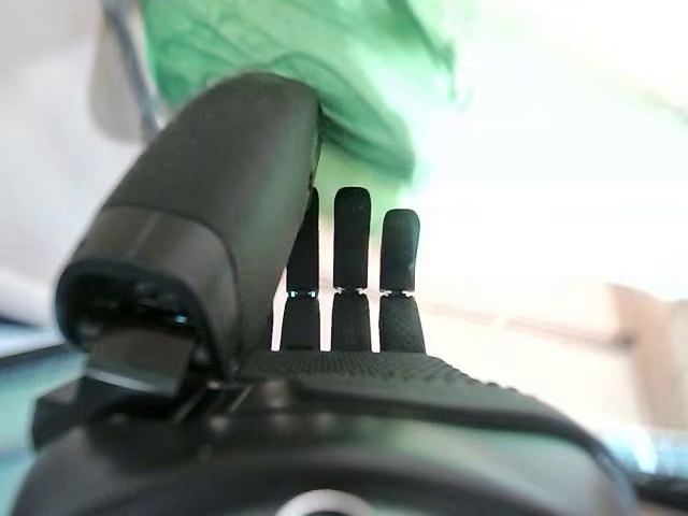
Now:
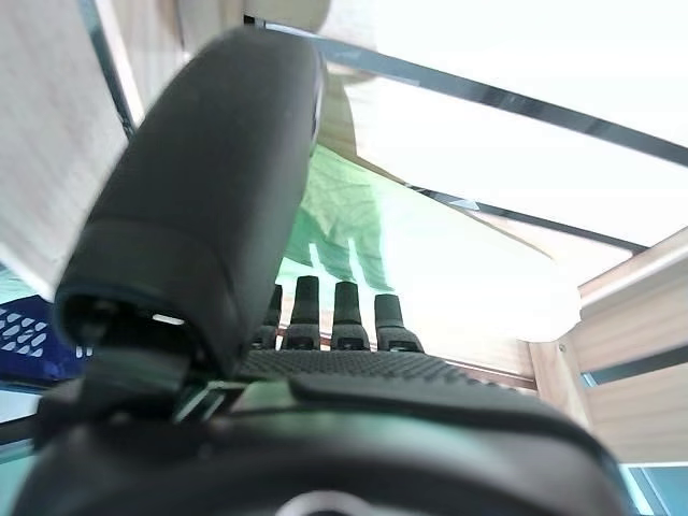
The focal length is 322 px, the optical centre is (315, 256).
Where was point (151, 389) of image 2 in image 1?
on the gripper
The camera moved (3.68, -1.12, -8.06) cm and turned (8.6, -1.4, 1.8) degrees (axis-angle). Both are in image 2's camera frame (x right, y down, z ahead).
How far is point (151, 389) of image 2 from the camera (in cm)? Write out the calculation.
Match in image 1: it moves with the camera, so can't triangulate
Estimated depth: about 4.9 cm
